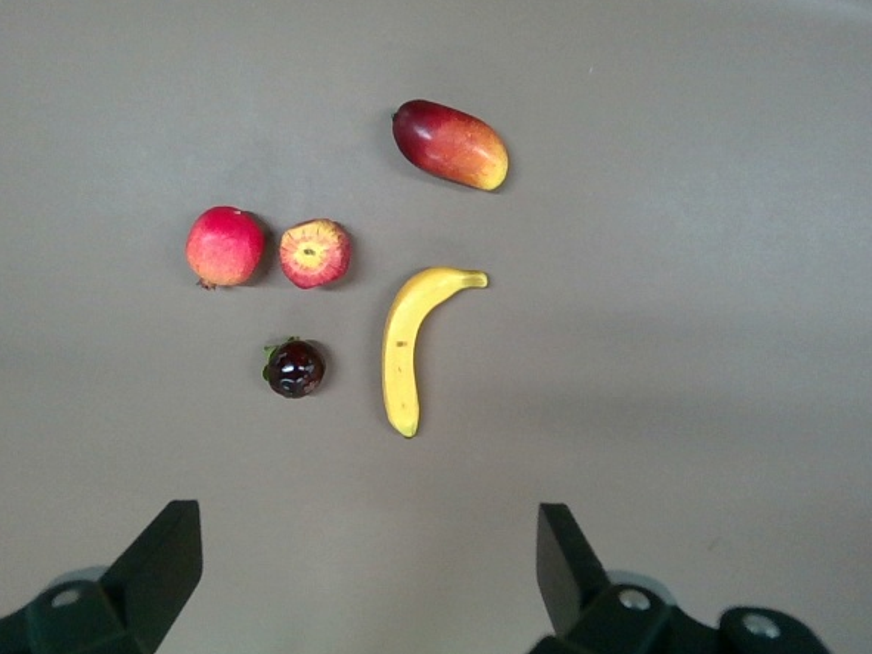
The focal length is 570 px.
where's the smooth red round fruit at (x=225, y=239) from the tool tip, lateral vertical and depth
0.164 m left / 0.101 m up / 0.397 m forward
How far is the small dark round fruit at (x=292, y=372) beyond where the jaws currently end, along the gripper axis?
About 0.417 m
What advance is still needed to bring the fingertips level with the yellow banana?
About 0.423 m
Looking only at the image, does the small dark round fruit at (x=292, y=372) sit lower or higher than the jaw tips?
Higher
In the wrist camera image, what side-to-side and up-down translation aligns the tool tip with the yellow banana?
0.043 m right / 0.058 m up
